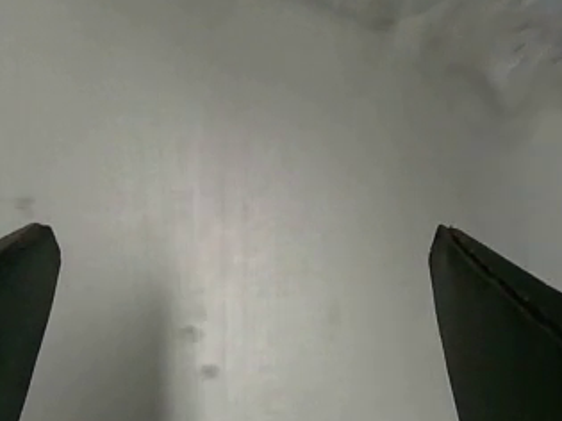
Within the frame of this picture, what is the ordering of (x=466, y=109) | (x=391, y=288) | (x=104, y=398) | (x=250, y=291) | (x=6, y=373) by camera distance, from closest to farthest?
(x=6, y=373) → (x=104, y=398) → (x=250, y=291) → (x=391, y=288) → (x=466, y=109)

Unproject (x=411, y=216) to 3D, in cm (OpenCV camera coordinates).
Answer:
(5.3, 0.2, 28.9)

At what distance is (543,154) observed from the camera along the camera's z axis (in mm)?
317

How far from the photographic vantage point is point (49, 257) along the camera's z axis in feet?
0.49

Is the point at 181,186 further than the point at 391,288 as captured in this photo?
No

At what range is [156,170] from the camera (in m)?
0.26

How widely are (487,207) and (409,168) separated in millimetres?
41

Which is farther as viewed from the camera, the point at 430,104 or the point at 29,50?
the point at 430,104

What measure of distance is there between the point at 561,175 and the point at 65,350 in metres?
0.23

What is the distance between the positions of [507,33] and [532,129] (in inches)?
1.83

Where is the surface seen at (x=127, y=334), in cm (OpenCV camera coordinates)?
(-5.3, 4.3, 24.4)

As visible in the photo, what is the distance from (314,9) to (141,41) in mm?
75

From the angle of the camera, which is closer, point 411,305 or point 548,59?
point 411,305

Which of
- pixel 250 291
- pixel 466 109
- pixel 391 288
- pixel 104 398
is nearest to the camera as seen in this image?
pixel 104 398

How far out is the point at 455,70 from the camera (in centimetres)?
30.8

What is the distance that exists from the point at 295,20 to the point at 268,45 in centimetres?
1.7

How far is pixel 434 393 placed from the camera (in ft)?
0.92

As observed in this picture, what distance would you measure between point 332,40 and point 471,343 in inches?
7.45

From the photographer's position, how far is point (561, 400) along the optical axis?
0.09 metres

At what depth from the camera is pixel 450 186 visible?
11.72 inches

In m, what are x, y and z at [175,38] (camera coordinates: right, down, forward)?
(-0.041, -0.066, 0.265)

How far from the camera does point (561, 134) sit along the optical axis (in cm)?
32.3

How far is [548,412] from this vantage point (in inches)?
3.62
